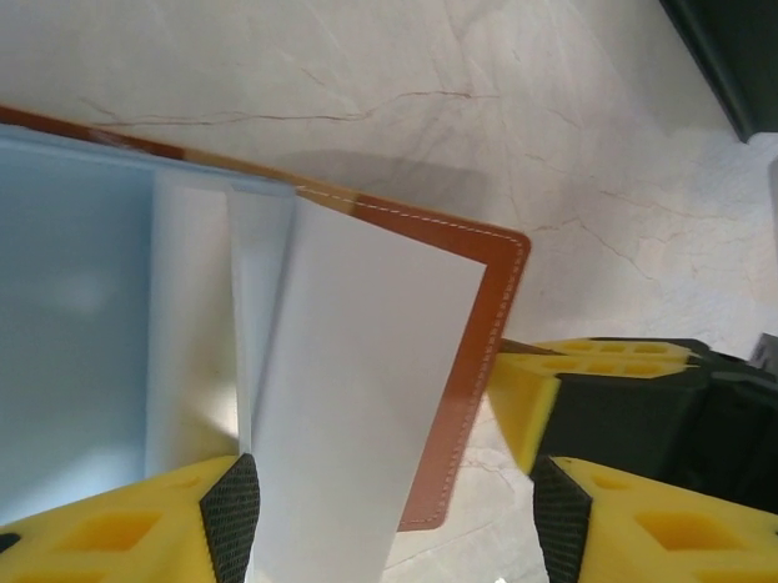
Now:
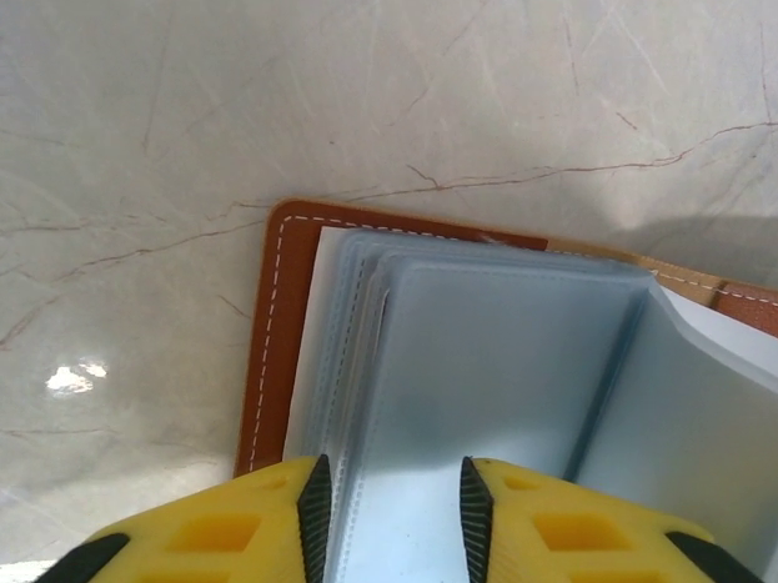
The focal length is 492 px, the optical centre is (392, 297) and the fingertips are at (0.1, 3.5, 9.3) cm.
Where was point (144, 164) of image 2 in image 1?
out of view
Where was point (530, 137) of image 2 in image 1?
[214, 82]
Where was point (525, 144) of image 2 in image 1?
[210, 88]
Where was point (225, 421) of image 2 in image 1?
out of view
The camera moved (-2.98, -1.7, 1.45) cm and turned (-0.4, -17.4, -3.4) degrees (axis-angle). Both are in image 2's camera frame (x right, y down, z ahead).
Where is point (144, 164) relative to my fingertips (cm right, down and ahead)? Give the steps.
Match in image 1: out of view, so can't triangulate
Depth ≈ 7.7 cm
Right of the camera = (x − centre x) × depth / focal length = (144 − 392) × 7.7 / 492 = -3.9 cm
Down from the camera = (y − centre y) × depth / focal length = (164 − 297) × 7.7 / 492 = -2.1 cm
Offset = (right, down, depth) − fingertips = (-3.9, -2.1, 7.7) − (0.1, 3.5, 9.3) = (-4.0, -5.6, -1.6) cm
Is that point where the fingertips would close? no
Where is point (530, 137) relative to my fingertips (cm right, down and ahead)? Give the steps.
Match in image 1: (214, 82)
Lens distortion: small
Corrected for the turn = (214, 82) rotated by (0.4, 17.4, 3.4) degrees = (382, 85)
Parallax in x = 382 − 530 = -148 px
Pixels from centre = 382 − 392 = -10 px
Depth = (focal length × move right − pixels from centre × move ahead) / parallax = (492 × (-2.98) − (-10) × 1.45) / (-148) = (-1466.16 − (-14.5)) / (-148) = -1451.66 / (-148) = 9.8 cm
Right of the camera = (x − centre x) × depth / focal length = (530 − 392) × 9.8 / 492 = 2.7 cm
Down from the camera = (y − centre y) × depth / focal length = (137 − 297) × 9.8 / 492 = -3.2 cm
Offset = (right, down, depth) − fingertips = (2.7, -3.2, 9.8) − (0.1, 3.5, 9.3) = (2.6, -6.7, 0.5) cm
Is that point where the fingertips would close? no
